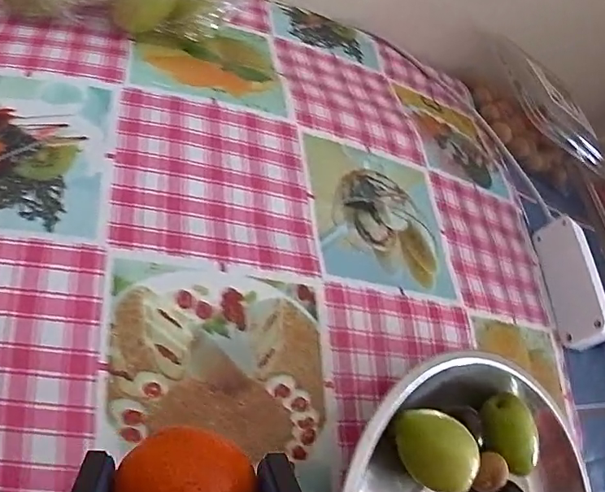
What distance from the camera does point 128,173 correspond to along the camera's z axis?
262 mm

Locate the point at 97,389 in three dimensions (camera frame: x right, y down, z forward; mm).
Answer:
(-87, 61, 194)

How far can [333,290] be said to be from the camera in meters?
0.287

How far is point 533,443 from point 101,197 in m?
0.290

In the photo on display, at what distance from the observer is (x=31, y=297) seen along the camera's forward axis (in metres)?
0.199

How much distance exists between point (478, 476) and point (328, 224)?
6.98 inches

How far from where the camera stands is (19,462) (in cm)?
16.1

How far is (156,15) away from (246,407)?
0.864 feet

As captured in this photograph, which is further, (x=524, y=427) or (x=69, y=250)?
(x=524, y=427)

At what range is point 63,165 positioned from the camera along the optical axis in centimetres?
24.5

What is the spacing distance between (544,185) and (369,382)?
403mm

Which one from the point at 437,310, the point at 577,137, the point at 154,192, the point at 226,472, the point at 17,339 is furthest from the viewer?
the point at 577,137

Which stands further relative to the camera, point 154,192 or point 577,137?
point 577,137

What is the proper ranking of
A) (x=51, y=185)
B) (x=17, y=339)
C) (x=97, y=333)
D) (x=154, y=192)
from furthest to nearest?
(x=154, y=192), (x=51, y=185), (x=97, y=333), (x=17, y=339)

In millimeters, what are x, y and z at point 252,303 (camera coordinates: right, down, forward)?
(-26, 30, 255)

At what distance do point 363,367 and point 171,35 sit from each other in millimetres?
257

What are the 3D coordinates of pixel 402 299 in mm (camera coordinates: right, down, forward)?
(64, 32, 313)

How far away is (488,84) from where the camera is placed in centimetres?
56.1

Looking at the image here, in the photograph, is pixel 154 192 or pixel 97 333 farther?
pixel 154 192

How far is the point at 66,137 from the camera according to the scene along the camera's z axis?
25.6 cm

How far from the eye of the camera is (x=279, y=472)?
9.7cm

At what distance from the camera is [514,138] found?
0.518 m

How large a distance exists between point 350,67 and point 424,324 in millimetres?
253
